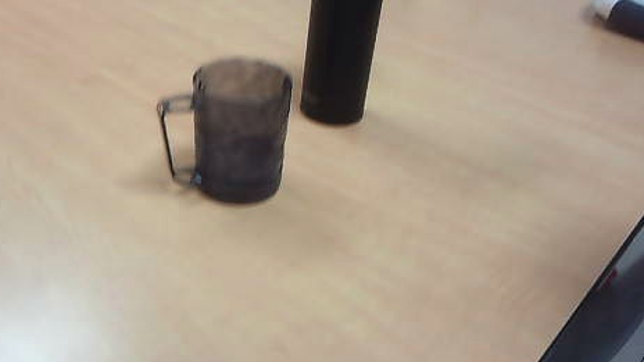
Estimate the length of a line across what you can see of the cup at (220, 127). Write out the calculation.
Real span ≈ 11.4 cm
Opposite edges: (212, 197), (230, 57)
Span in the image = √((230 − 212)² + (197 − 57)²) = 141 px
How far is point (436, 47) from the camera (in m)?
0.782
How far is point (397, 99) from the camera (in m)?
0.665
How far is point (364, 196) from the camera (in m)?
0.522
